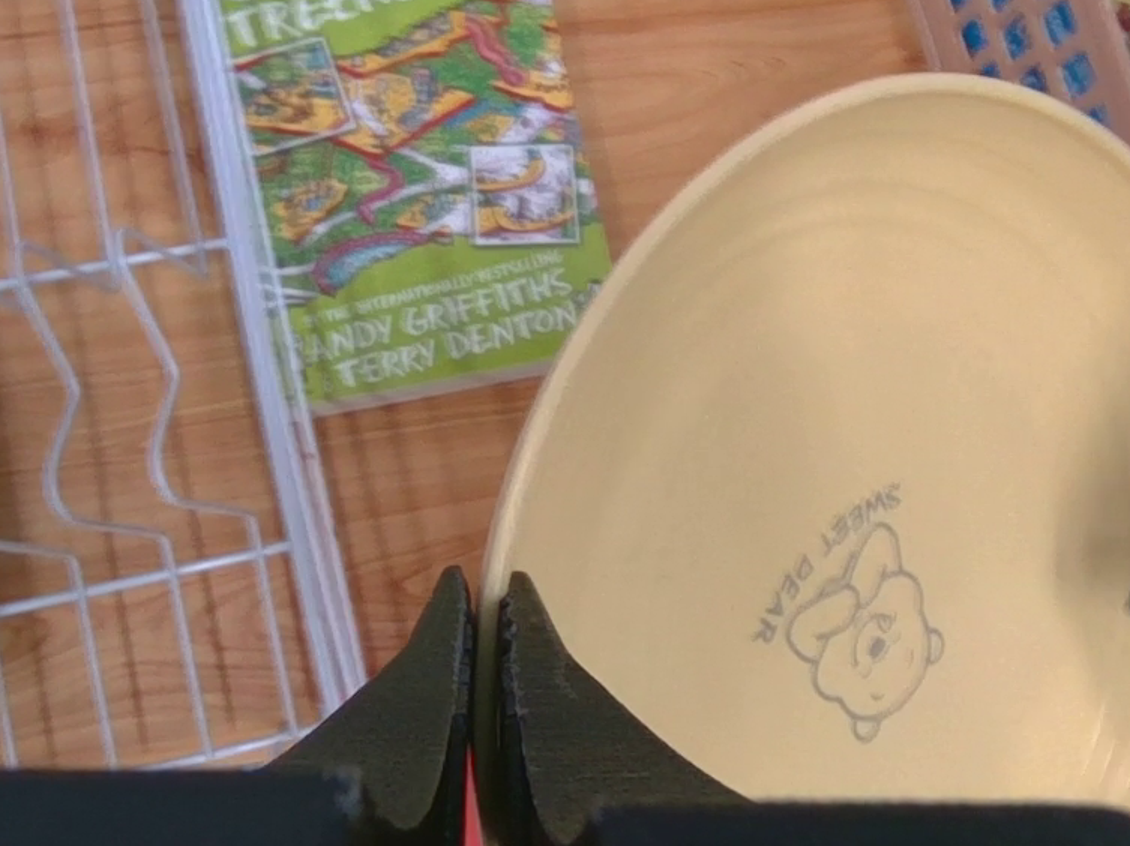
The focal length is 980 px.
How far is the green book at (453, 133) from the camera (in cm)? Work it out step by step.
Actual size ≈ 12.0 cm
Edges: (254, 170), (574, 111)
Size in pixels = √((574 − 254)² + (170 − 111)²) = 325 px
Depth = focal length × actual size / size in pixels = 980 × 12.0 / 325 = 36.2 cm
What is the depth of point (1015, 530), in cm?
20.3
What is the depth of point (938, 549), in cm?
19.6
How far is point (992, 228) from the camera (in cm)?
18.3
